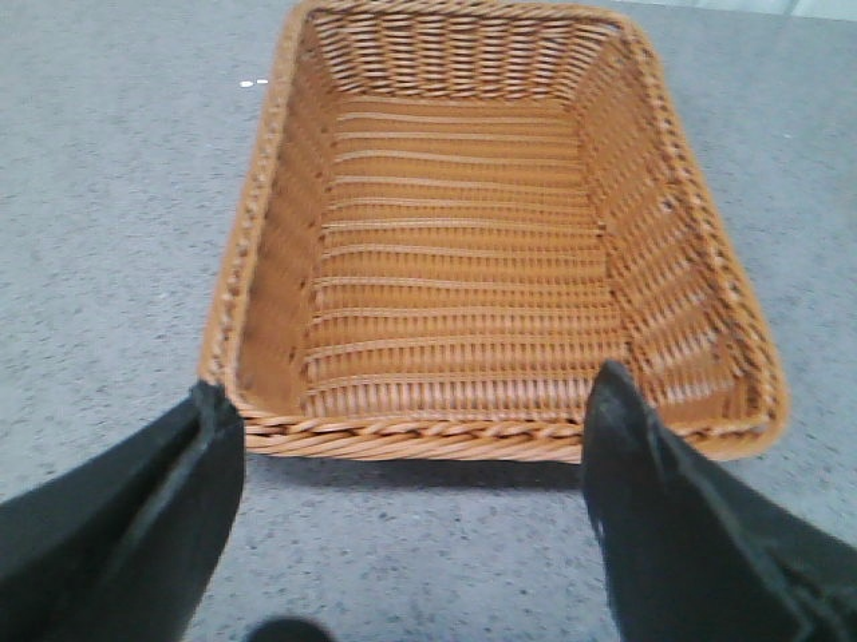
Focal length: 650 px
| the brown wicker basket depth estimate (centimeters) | 40.3 |
